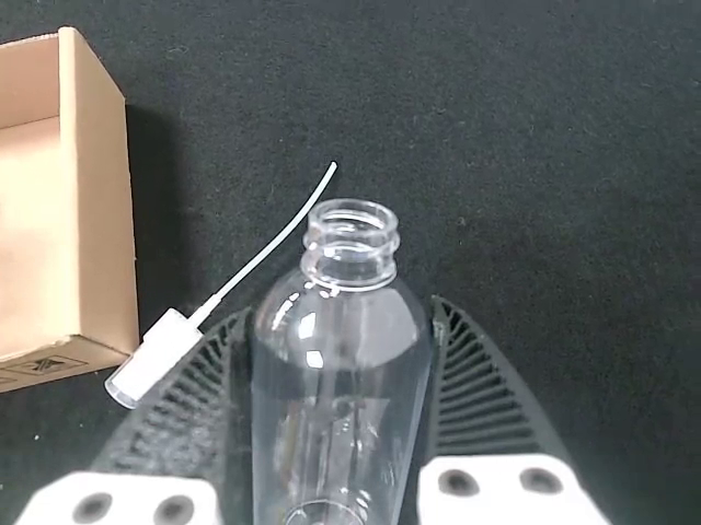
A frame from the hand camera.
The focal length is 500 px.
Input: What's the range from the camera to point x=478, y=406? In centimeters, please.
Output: 9.3
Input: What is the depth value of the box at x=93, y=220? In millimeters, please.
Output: 208
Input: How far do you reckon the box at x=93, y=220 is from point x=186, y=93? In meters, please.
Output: 0.108
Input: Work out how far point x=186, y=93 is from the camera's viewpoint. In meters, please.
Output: 0.282
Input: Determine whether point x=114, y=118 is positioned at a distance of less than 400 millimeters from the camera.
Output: Yes
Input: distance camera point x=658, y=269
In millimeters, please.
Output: 220
